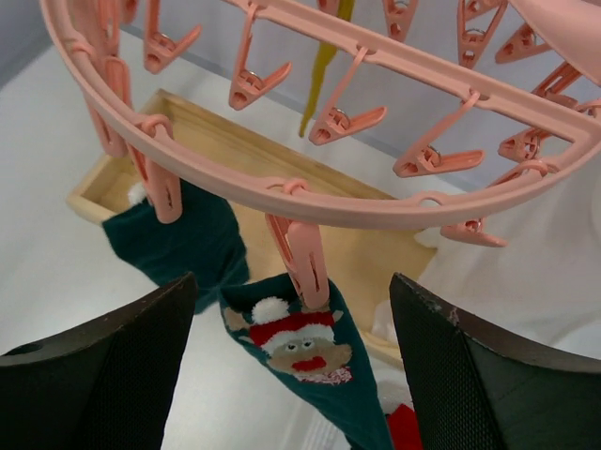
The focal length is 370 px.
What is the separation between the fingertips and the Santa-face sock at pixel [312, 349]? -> 10.0 cm
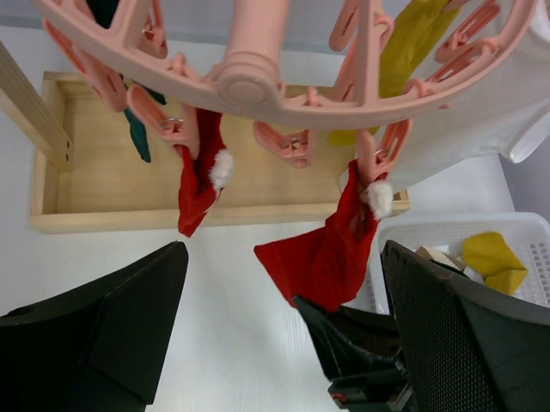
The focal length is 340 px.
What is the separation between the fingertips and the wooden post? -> 36.6 cm
